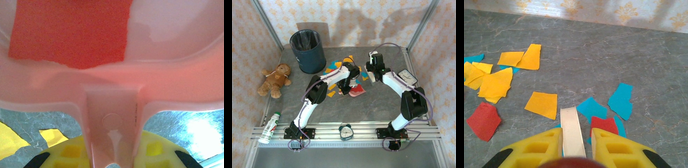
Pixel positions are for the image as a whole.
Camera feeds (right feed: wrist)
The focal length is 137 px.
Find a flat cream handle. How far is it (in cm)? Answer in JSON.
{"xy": [570, 126], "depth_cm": 16.1}
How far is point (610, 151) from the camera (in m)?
0.071
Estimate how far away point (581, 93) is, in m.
0.281
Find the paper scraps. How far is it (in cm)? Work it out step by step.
Pixel: (543, 105)
Endpoints: (530, 98), (557, 107)
Size in the image = sqrt((557 - 530)^2 + (107 - 98)^2) = 28 px
Physical size ≈ 5.7 cm
Distance = focal length * physical size / size in the image = 137 * 5.7 / 28 = 27.9 cm
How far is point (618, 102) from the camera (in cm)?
27.3
